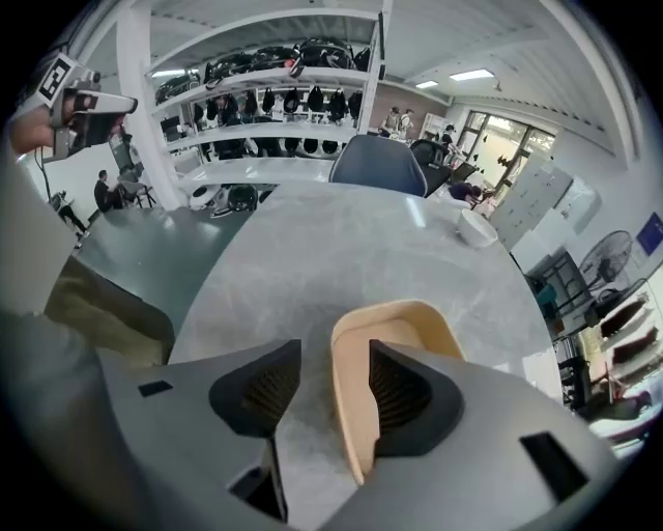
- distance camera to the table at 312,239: 24.4 centimetres
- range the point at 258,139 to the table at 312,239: 245.9 centimetres
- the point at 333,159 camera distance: 153.9 centimetres
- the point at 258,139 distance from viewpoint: 171.1 centimetres
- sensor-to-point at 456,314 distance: 18.2 centimetres
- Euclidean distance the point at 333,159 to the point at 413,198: 154.1 centimetres
